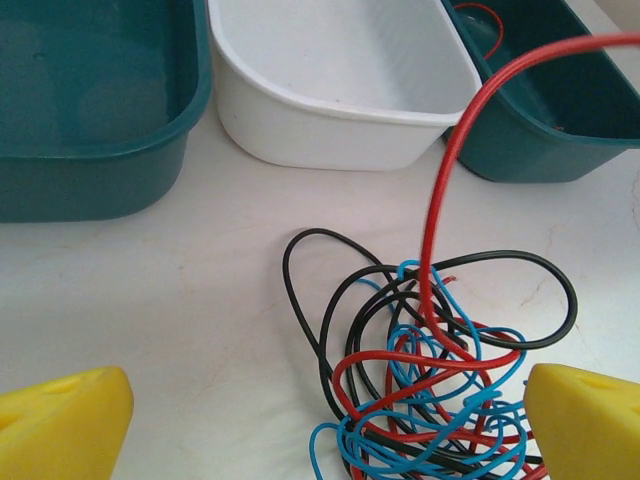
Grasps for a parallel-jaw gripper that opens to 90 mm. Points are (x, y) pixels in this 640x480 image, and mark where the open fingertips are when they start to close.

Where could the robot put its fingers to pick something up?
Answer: [[501, 247], [551, 359]]

